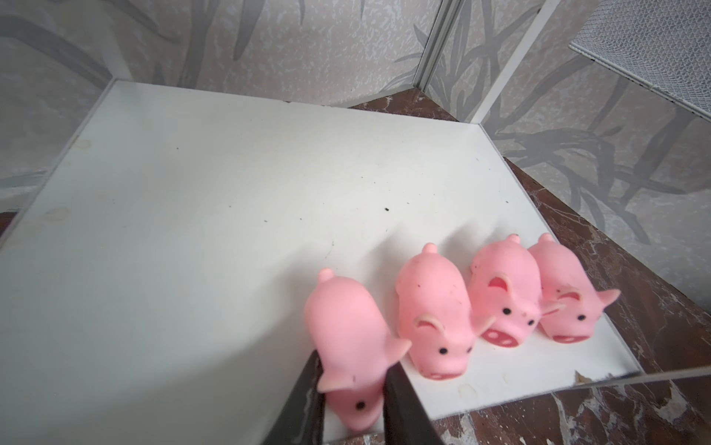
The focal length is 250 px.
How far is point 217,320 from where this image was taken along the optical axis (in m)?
0.10

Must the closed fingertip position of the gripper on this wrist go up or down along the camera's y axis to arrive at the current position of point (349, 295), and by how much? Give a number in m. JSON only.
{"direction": "up", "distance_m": 0.026}

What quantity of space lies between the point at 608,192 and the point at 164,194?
2.306ft

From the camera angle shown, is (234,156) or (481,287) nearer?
(481,287)

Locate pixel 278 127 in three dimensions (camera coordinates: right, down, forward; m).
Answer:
(-0.053, -0.061, 0.174)

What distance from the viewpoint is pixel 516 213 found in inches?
7.06

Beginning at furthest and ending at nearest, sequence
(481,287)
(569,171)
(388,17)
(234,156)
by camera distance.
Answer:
(569,171)
(388,17)
(234,156)
(481,287)

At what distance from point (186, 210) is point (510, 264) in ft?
0.52

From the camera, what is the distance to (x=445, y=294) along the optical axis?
0.10 m

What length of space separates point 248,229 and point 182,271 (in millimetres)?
32

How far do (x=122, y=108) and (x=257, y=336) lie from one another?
15.9 cm

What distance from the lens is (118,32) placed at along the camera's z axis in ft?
0.86

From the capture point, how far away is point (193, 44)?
1.022 ft

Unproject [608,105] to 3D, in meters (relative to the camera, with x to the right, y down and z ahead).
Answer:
(0.456, -0.195, 0.446)

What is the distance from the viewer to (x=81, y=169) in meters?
0.12

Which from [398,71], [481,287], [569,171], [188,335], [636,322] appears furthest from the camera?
[398,71]

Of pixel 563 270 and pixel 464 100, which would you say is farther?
pixel 464 100

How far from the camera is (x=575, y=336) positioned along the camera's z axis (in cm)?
11.8

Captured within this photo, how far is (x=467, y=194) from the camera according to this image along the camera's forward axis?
179mm

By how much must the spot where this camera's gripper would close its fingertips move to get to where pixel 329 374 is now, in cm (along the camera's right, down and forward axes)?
(-0.7, -0.7, -1.7)

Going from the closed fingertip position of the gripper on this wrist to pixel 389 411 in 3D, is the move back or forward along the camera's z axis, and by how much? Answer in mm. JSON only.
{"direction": "back", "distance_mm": 20}

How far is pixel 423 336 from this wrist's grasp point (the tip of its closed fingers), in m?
0.03

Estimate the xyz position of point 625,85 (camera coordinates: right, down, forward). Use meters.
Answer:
(0.462, -0.216, 0.423)

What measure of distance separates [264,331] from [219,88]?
1.250ft

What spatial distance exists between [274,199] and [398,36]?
551 millimetres

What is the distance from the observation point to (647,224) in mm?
469

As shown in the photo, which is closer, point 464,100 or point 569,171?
point 569,171
